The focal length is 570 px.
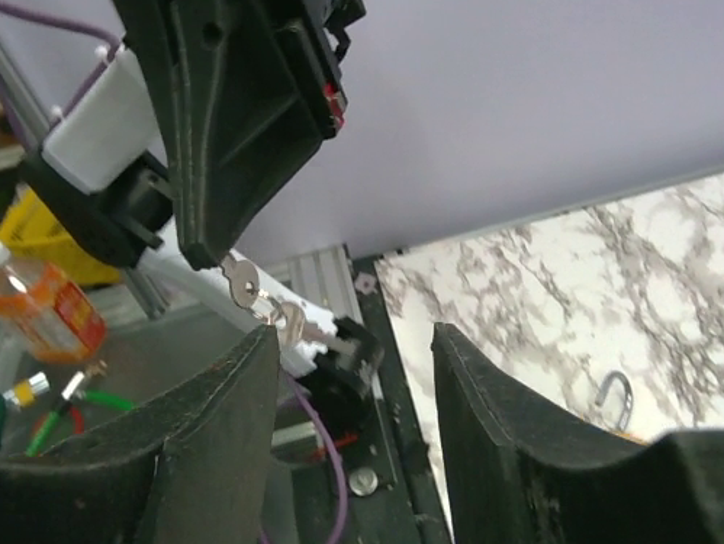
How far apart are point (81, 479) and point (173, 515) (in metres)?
0.024

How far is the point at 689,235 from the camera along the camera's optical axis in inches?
30.92

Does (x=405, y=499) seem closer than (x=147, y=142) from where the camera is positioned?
No

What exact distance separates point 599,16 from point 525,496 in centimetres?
79.3

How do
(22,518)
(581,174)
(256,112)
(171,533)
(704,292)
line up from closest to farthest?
1. (22,518)
2. (171,533)
3. (256,112)
4. (704,292)
5. (581,174)

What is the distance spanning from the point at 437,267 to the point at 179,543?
77.2 centimetres

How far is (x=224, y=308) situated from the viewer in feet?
1.870

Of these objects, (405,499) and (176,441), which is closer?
(176,441)

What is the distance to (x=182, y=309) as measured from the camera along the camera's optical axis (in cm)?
86.4

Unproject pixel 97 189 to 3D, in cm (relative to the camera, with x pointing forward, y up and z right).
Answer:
(48.7, 7.0, -22.4)

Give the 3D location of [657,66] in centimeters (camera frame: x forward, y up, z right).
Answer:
(77.2, 28.7, 41.3)

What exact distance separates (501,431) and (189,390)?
0.053 m

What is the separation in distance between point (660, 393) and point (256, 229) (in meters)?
0.572

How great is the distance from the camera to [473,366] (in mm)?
110

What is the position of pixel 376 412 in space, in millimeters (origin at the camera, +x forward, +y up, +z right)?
(682, -167, 18)

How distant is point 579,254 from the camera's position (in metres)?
0.797

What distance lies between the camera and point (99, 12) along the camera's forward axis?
2.046 ft

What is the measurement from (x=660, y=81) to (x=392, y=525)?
0.695 metres

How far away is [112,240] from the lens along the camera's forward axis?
0.515 metres

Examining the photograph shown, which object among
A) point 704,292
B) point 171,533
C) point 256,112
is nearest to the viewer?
point 171,533

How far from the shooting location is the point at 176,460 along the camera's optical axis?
71 mm

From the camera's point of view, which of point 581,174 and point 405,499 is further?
point 581,174

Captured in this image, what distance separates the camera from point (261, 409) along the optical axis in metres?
0.122
